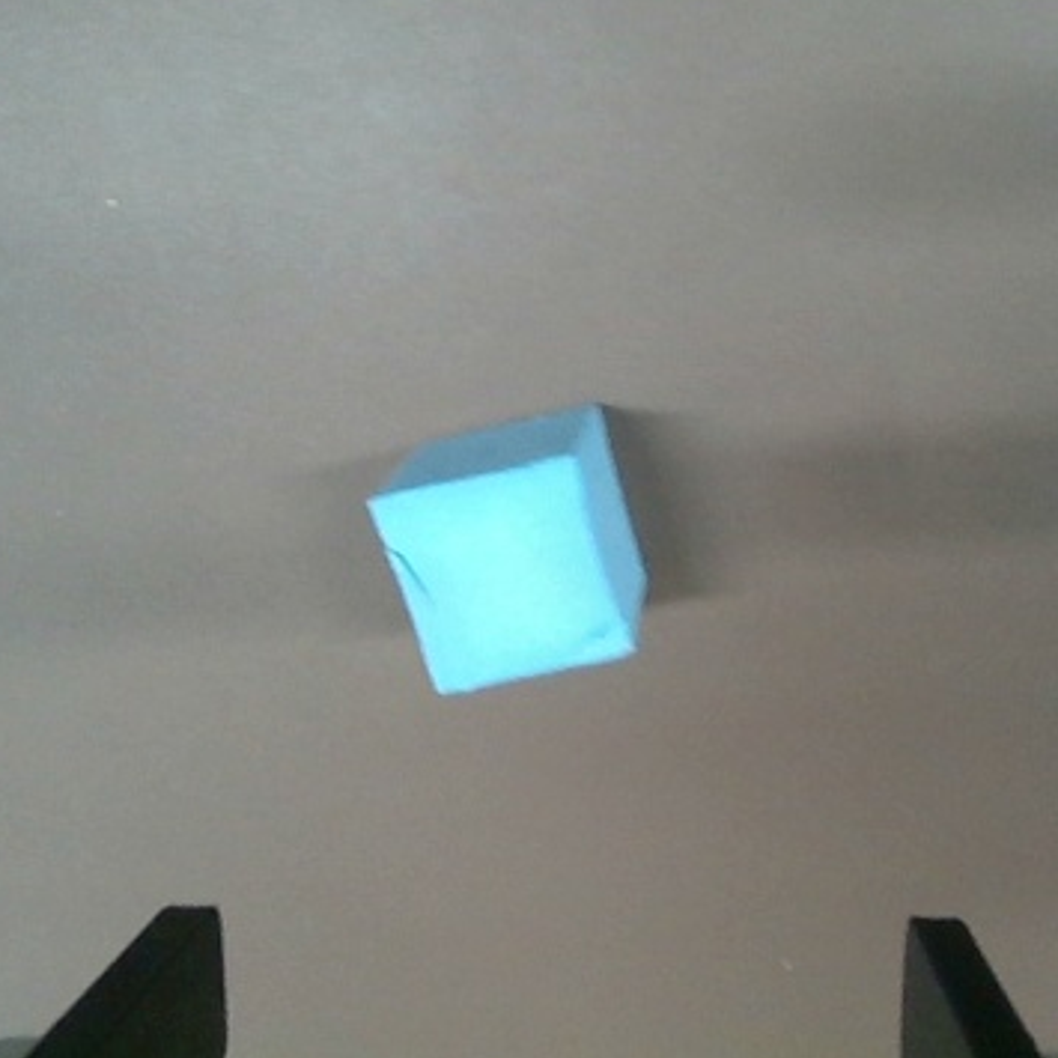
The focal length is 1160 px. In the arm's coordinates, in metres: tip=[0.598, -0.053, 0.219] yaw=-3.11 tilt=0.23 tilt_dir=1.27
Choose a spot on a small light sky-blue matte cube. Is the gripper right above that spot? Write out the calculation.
Small light sky-blue matte cube: at (505, 534)
Spot straight below the gripper: (656, 537)
Offset right in the picture: about -0.038 m
Offset up in the picture: about 0.016 m
Picture right, in the arm's axes = (cos(yaw), sin(yaw)) = (cos(-3.11), sin(-3.11)) = (-1.000, -0.032)
Picture up, in the arm's axes = (-sin(yaw), cos(yaw)) = (0.032, -1.000)
Move = offset right * picture right + offset up * picture up = -0.038 * (-1.000, -0.032) + 0.016 * (0.032, -1.000) = (0.039, -0.015) m
New position = tip + move = (0.598, -0.053) + (0.039, -0.015) = (0.637, -0.068) m
Distance to move = sqrt(0.039^2 + (-0.015)^2) = 0.042 m
Lined up (within 0.02 m)? 0.042 >= 0.02, so no
